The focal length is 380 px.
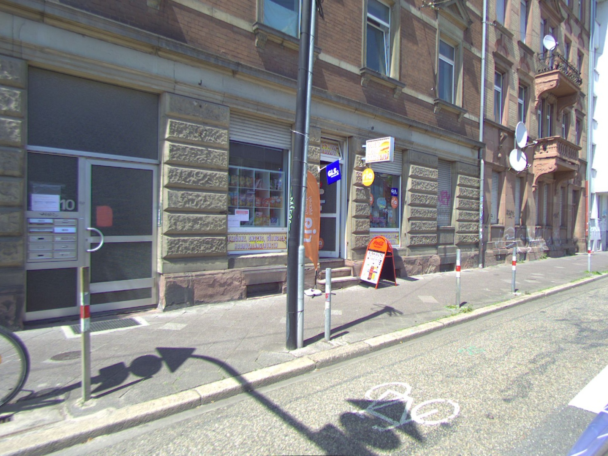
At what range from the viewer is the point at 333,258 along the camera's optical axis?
8637 mm

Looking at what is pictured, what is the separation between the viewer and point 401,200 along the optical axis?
10.2m

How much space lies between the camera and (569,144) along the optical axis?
1587 centimetres

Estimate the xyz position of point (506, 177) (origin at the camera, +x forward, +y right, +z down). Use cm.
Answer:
(1395, 758, -180)

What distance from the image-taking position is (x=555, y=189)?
681 inches

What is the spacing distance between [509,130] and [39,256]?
48.4ft

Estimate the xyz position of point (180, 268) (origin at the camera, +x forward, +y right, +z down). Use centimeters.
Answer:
(613, -199, 63)

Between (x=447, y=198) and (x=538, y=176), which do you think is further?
(x=538, y=176)

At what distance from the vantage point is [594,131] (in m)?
21.0

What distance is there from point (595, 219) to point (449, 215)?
1549cm

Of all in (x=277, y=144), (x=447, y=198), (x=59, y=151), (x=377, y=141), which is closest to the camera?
(x=59, y=151)

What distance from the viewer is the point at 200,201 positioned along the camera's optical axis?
6274 millimetres

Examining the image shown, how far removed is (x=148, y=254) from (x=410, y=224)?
6.70 m

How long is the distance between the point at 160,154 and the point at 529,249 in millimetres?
14839

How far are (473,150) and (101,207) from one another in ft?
36.2

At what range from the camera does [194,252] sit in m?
6.26

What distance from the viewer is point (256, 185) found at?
7619 millimetres

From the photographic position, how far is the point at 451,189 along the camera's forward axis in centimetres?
1180

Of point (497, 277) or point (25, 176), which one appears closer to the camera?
point (25, 176)

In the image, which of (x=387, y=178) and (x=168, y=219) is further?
(x=387, y=178)

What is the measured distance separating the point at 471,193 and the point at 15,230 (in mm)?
11651

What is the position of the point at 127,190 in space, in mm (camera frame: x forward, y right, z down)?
(5818, -2700, -549)

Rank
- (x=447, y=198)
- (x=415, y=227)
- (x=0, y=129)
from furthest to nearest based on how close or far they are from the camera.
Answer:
(x=447, y=198) → (x=415, y=227) → (x=0, y=129)
